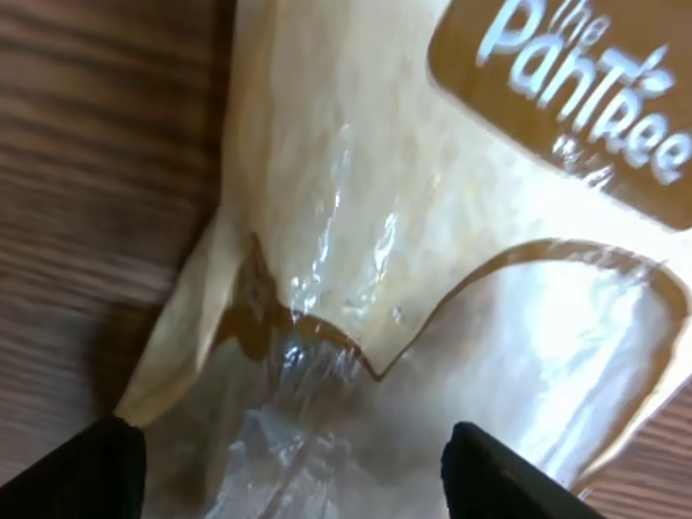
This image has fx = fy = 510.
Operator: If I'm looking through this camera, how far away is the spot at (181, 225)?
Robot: About 11.6 cm.
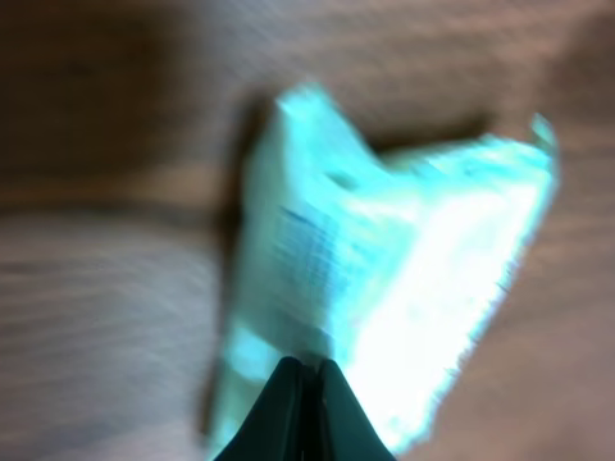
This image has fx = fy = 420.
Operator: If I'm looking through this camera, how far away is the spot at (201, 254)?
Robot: About 10.6 cm.
